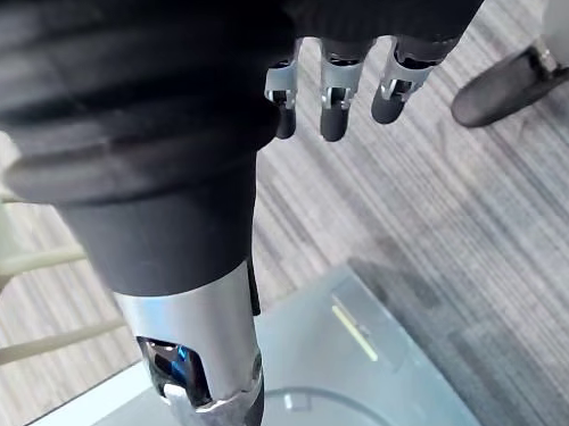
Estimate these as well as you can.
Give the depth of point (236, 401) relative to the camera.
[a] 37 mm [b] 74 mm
b
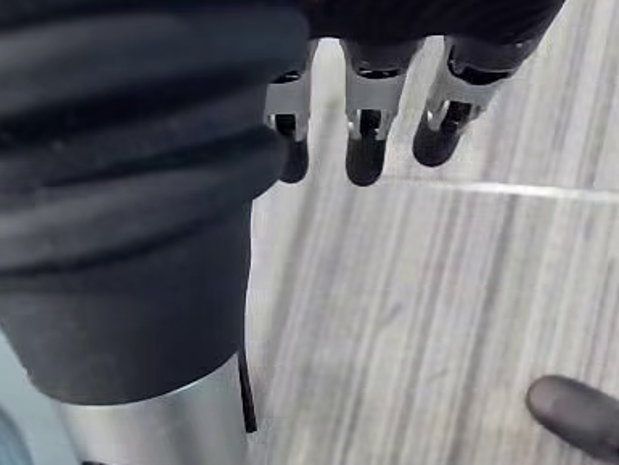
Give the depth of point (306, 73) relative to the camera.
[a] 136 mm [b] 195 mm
a
